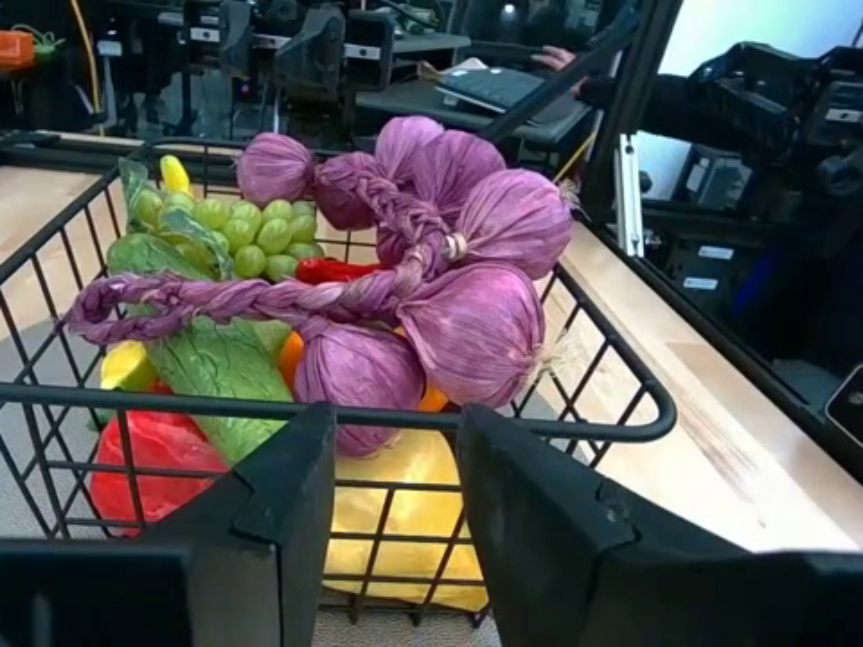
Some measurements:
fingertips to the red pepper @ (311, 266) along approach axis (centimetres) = 21
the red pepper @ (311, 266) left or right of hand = left
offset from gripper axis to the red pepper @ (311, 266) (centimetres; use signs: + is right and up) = [-3, -2]
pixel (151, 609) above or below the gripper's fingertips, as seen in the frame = below
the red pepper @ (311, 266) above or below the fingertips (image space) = above
